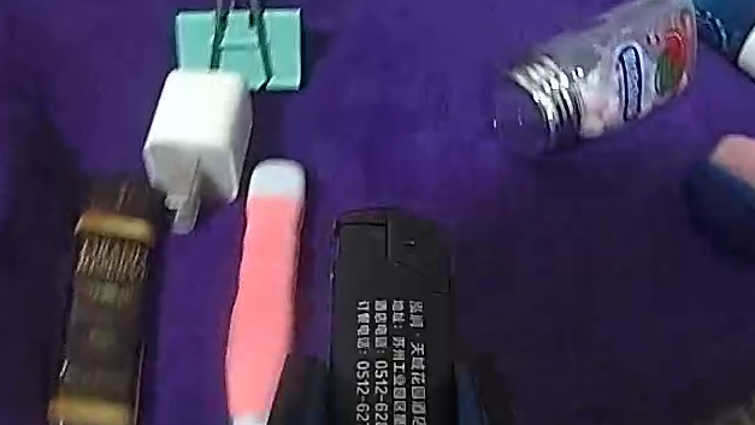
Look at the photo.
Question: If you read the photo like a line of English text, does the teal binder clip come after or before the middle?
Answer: before

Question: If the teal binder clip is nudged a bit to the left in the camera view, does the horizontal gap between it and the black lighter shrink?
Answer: no

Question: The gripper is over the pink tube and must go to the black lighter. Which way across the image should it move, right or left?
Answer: right

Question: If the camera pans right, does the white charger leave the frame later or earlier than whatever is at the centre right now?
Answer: earlier

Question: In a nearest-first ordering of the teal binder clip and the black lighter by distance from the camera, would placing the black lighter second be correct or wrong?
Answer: wrong

